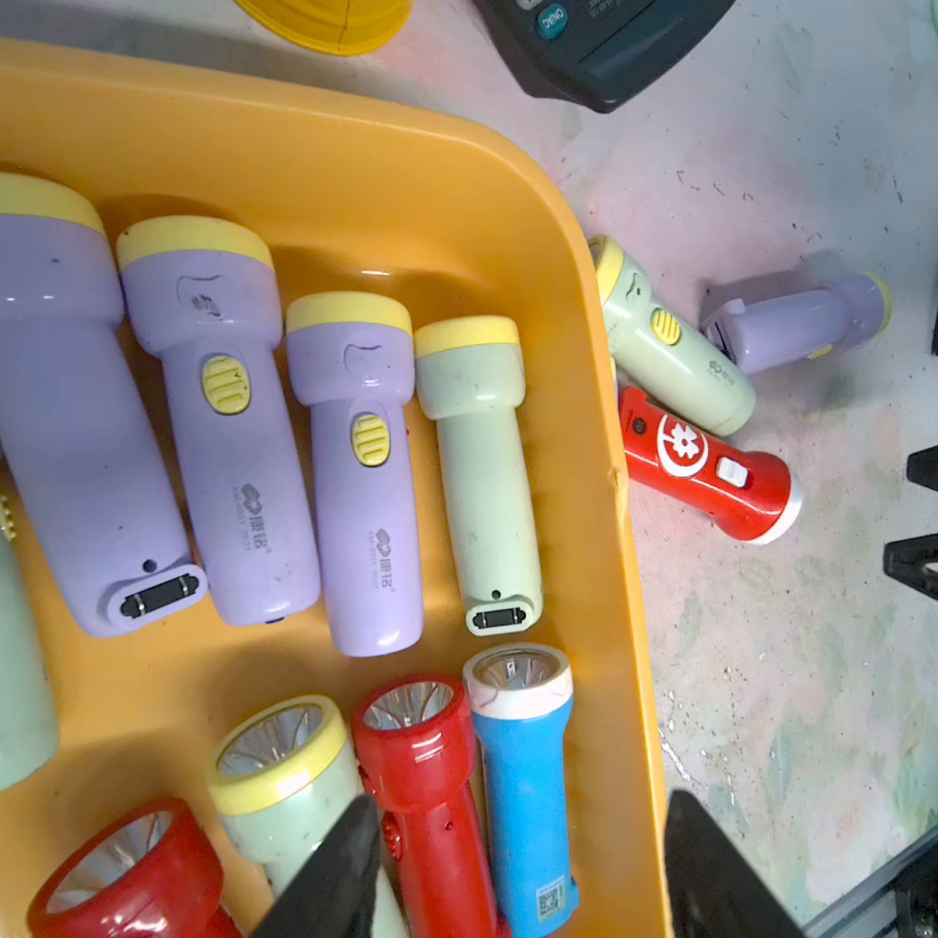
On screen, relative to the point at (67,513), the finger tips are lower.
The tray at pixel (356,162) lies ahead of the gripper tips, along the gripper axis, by 13.6 cm.
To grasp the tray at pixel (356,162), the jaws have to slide left.
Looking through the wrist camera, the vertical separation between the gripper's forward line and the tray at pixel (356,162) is 10.3 cm up.
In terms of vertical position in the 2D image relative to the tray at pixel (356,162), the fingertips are further down.
